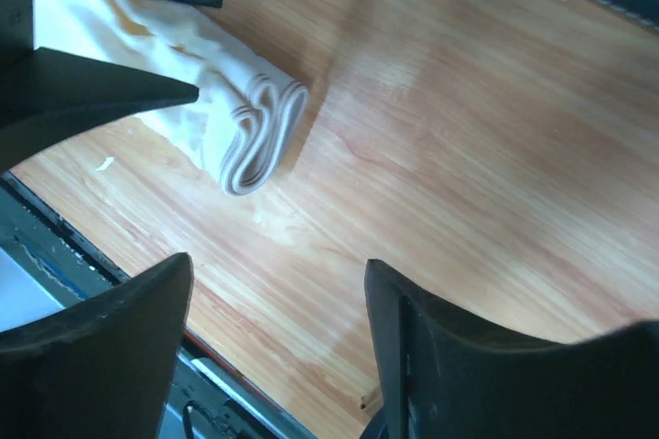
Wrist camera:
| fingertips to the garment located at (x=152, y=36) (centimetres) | 16.9 |
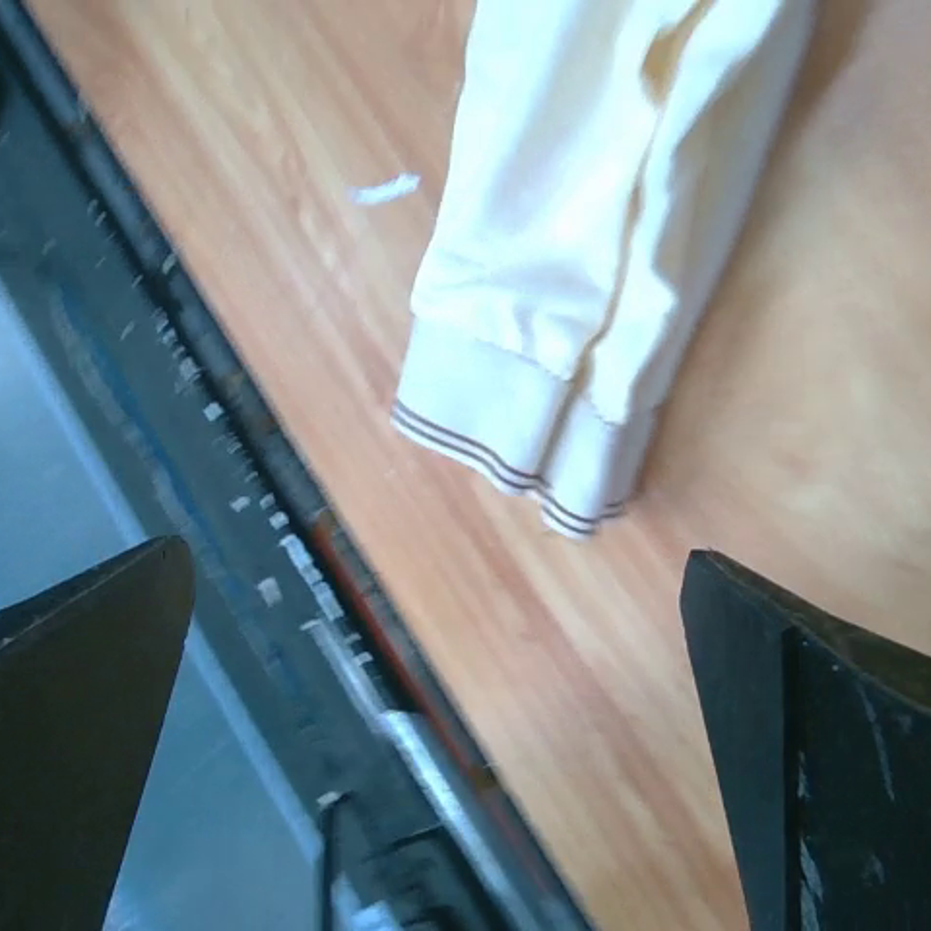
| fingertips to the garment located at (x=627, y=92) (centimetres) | 12.3 |
